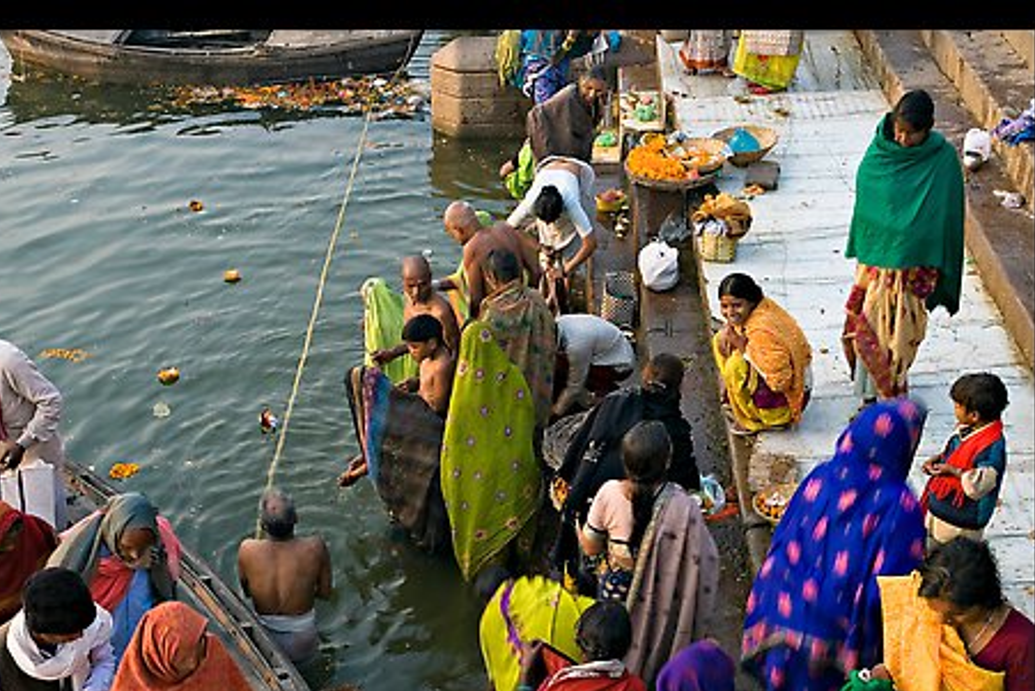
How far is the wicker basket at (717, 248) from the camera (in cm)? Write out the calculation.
Edges: (696, 245), (738, 245)
Real size ~ 29.0 cm
Apparent size = 738 - 696 = 42 px
Focal length ~ 1320 px
Depth = focal length * real size / apparent size = 1320 * 29.0 / 42 = 911.4 cm
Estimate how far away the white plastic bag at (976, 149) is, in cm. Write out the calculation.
Edges: (974, 127), (974, 171)
Real size ~ 31.4 cm
Apparent size = 171 - 127 = 44 px
Depth = focal length * real size / apparent size = 1320 * 31.4 / 44 = 942.0 cm
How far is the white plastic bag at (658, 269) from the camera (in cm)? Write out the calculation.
Edges: (659, 239), (659, 293)
Real size ~ 37.2 cm
Apparent size = 293 - 239 = 54 px
Depth = focal length * real size / apparent size = 1320 * 37.2 / 54 = 909.3 cm
